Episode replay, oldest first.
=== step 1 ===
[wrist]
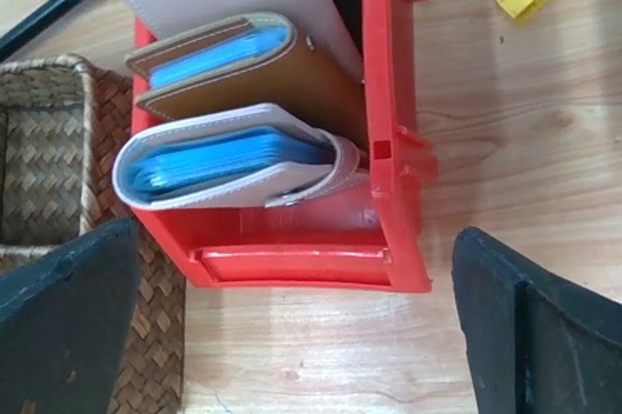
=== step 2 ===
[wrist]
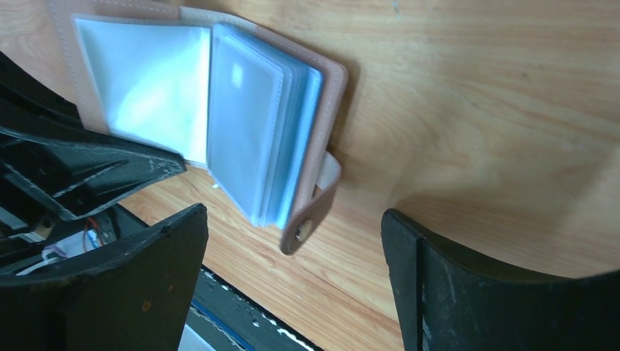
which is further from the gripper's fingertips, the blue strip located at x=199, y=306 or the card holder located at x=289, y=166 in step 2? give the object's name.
blue strip

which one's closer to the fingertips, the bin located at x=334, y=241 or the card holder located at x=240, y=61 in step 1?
card holder

